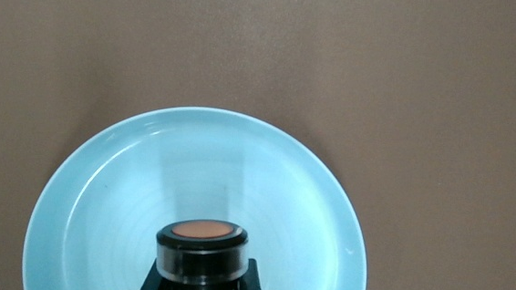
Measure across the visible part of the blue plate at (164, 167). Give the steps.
Physical size ≈ 17.0 cm
Edge pixels: (34, 211), (354, 212)
Apparent size = √((354 - 34)² + (212 - 211)²) = 320 px
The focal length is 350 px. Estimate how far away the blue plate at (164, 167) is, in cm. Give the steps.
Distance from the camera = focal length × physical size / apparent size = 350 × 17.0 / 320 = 18.6 cm
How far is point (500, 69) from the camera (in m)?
0.197
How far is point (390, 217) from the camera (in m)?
0.207
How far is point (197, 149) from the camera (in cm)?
19.5
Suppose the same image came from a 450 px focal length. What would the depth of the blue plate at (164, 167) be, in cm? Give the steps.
Distance from the camera = focal length × physical size / apparent size = 450 × 17.0 / 320 = 23.9 cm
